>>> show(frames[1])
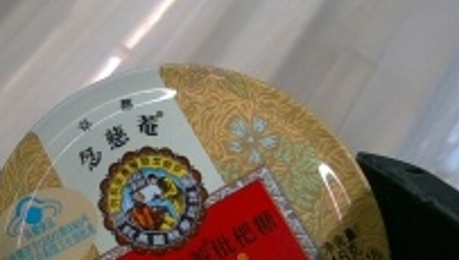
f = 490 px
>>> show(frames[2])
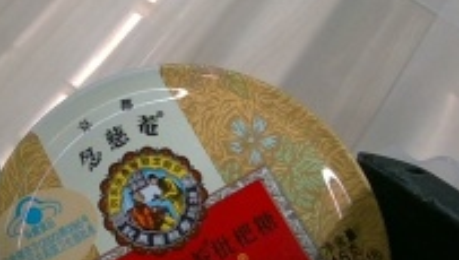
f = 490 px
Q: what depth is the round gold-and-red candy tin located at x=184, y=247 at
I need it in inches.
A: ~3.0 inches
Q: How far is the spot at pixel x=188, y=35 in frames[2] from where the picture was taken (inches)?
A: ~8.7 inches
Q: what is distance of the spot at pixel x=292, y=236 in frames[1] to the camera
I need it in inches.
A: ~3.2 inches
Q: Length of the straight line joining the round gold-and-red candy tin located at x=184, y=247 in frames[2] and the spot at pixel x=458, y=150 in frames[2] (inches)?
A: ~7.4 inches
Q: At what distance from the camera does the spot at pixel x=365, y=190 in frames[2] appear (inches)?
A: ~3.4 inches
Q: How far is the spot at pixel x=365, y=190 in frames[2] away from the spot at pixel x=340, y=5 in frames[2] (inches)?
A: ~6.8 inches
